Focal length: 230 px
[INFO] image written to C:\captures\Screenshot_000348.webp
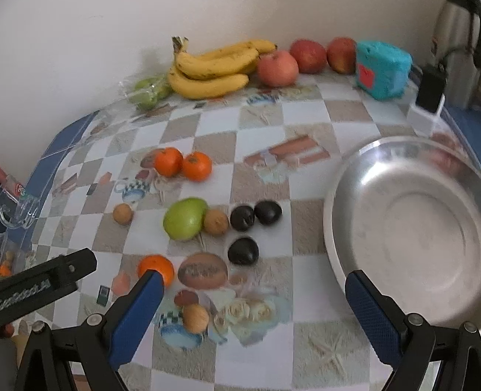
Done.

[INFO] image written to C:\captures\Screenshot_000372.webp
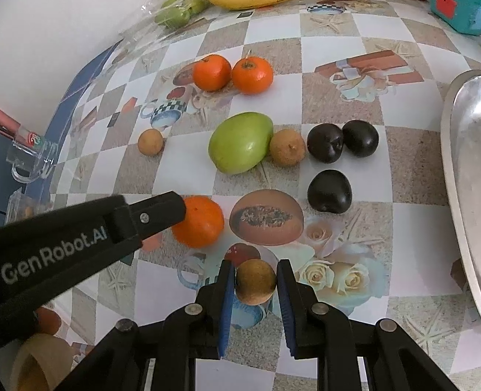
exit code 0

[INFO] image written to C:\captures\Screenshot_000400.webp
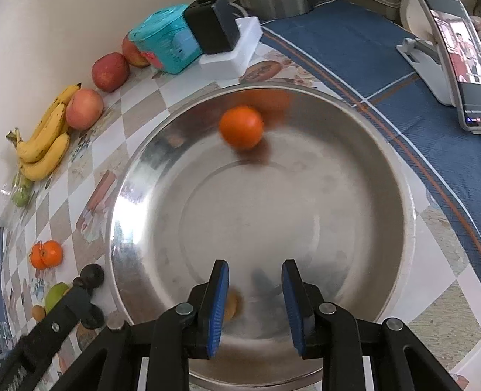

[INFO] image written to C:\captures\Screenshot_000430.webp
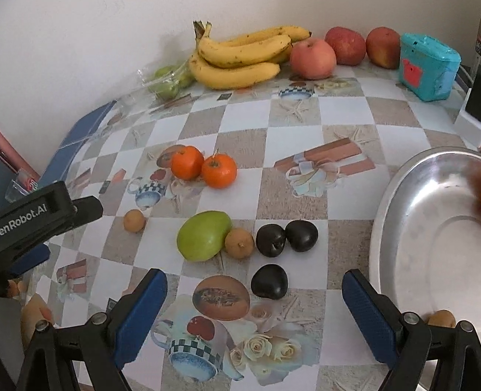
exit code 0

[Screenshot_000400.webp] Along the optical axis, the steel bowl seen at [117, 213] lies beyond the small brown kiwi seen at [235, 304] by 34 mm.
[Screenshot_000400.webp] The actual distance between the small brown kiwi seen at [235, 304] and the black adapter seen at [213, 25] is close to 257 mm.
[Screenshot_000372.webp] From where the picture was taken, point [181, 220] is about 129 mm away.
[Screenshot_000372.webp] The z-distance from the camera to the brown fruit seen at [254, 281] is 113 mm.
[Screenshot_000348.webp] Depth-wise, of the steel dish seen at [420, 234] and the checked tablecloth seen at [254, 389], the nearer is the checked tablecloth.
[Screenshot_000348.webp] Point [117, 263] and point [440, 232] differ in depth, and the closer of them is point [440, 232].
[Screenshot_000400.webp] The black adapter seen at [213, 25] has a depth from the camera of 184 mm.
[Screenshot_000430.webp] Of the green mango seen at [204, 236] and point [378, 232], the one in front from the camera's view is point [378, 232].
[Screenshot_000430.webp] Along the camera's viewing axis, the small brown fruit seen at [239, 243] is 179 mm out.
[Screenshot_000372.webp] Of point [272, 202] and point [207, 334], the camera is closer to point [207, 334].
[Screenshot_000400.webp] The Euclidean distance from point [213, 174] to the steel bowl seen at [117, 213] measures 95 mm.
